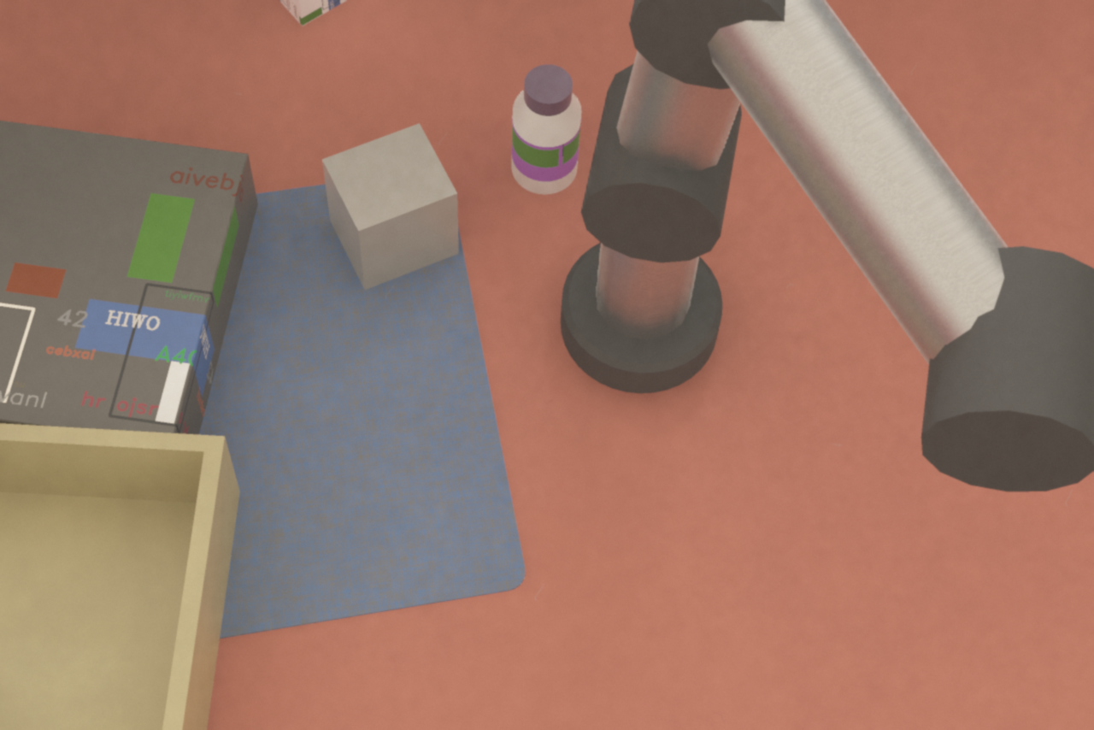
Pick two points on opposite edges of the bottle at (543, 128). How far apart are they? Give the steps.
Actual size ≈ 4.2 cm
Endpoints: (512, 128), (579, 129)
Size in pixels = √((579 - 512)² + (129 - 128)²) = 67 px
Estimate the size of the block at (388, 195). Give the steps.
Actual size ≈ 8.8 cm
Endpoints: (368, 142), (417, 268)
Size in pixels = √((417 - 368)² + (268 - 142)²) = 135 px
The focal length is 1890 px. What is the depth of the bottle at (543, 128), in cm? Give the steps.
Depth = focal length · actual size / size in pixels = 1890 · 4.2 / 67 = 118.5 cm
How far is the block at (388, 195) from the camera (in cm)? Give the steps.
Depth = focal length · actual size / size in pixels = 1890 · 8.8 / 135 = 123.2 cm
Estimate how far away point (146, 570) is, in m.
1.101
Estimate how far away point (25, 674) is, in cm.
106.9
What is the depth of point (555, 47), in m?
1.295
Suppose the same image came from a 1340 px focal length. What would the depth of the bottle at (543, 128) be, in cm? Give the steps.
Depth = focal length · actual size / size in pixels = 1340 · 4.2 / 67 = 84.0 cm
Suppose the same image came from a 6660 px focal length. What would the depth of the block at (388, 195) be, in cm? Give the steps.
Depth = focal length · actual size / size in pixels = 6660 · 8.8 / 135 = 434.1 cm
